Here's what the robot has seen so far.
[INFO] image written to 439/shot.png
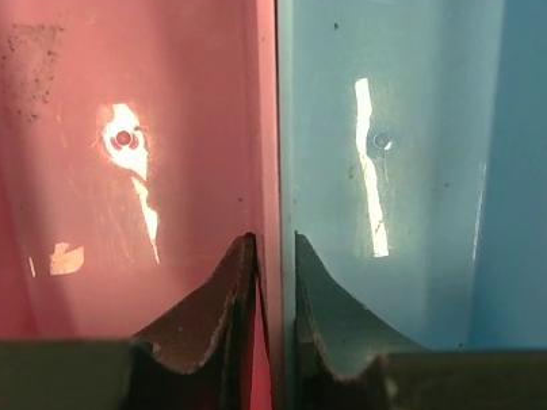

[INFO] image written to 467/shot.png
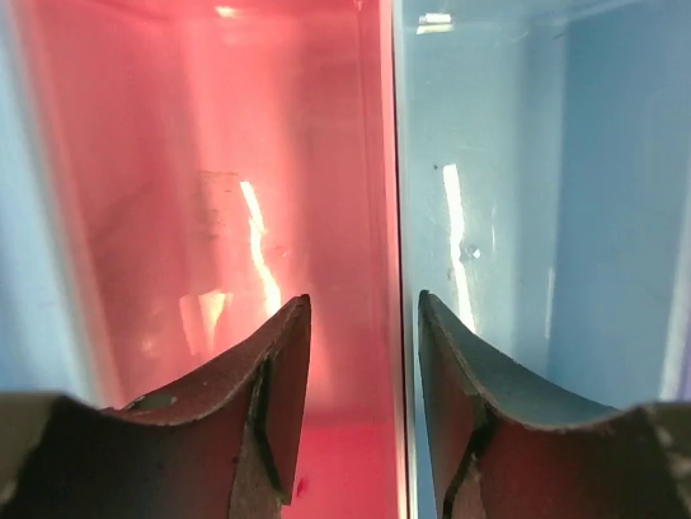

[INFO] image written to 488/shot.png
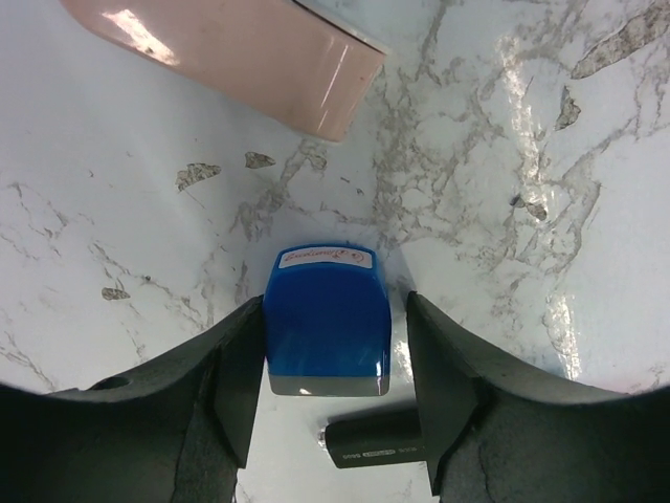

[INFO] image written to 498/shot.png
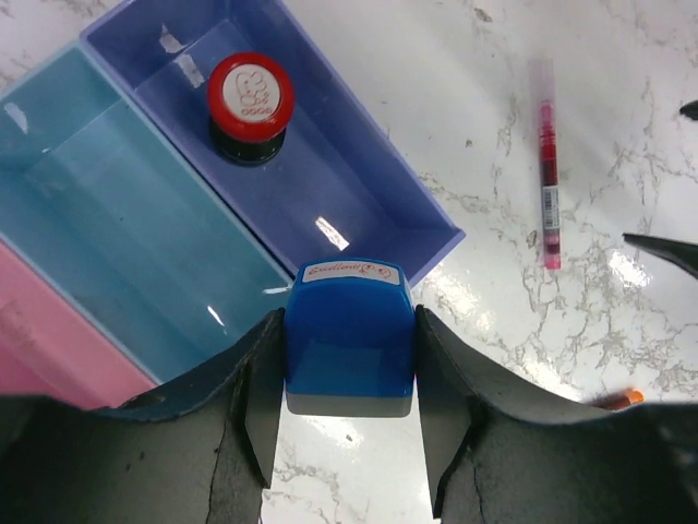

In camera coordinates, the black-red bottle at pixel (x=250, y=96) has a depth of 17.3 cm.
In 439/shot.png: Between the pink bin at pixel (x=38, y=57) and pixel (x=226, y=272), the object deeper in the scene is the pink bin at pixel (x=38, y=57).
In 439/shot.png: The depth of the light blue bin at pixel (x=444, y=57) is 20.8 cm.
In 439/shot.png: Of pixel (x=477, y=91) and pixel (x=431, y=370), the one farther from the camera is pixel (x=477, y=91).
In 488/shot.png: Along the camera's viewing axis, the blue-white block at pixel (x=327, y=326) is 13.0 cm out.
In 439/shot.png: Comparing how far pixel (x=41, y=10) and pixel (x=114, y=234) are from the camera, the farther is pixel (x=114, y=234).
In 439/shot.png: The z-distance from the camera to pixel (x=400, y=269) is 22.7 cm.
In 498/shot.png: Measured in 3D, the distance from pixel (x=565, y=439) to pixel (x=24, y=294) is 27.6 cm.
